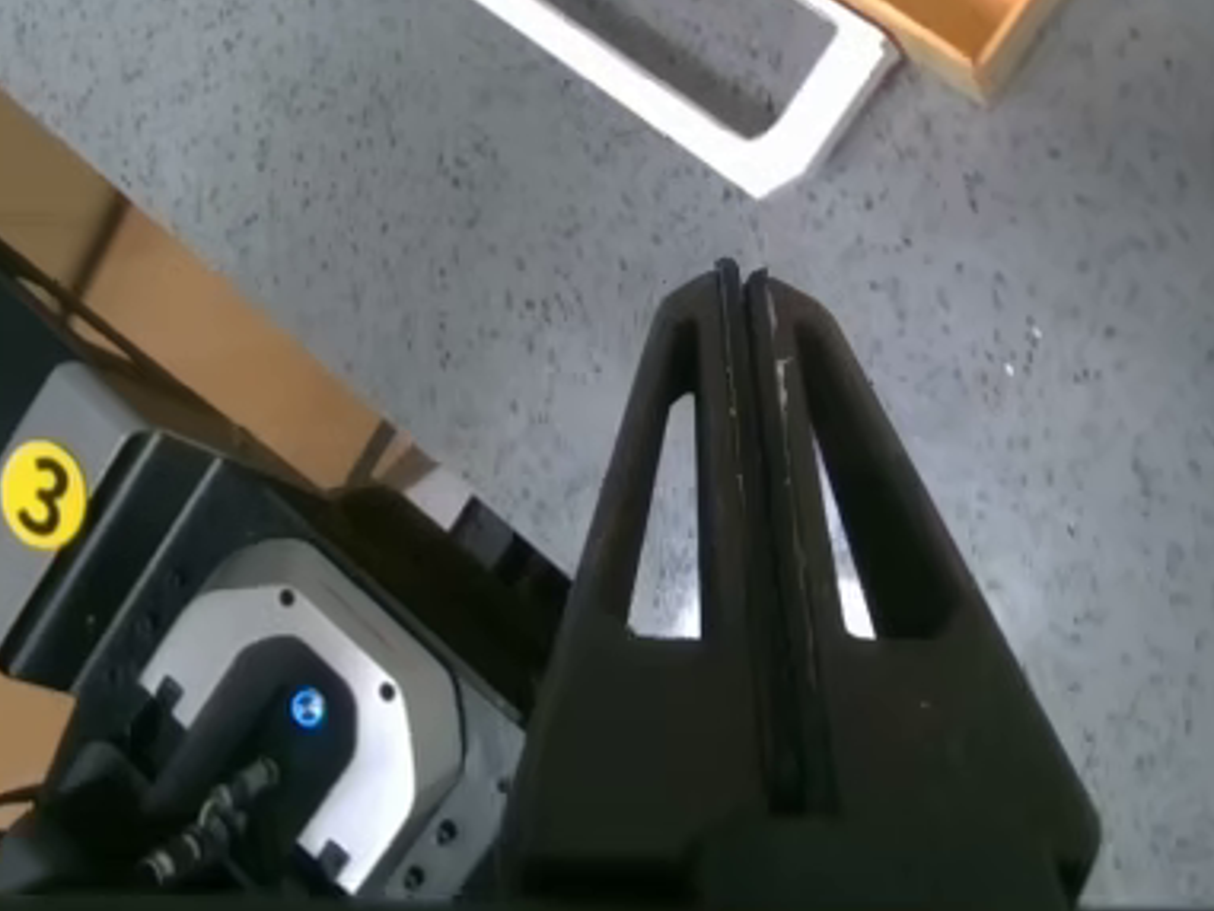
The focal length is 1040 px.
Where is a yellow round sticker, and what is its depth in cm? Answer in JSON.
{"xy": [39, 495], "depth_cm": 46.3}
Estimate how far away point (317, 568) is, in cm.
44.9
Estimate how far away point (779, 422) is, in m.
0.097
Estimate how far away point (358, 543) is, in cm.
47.4
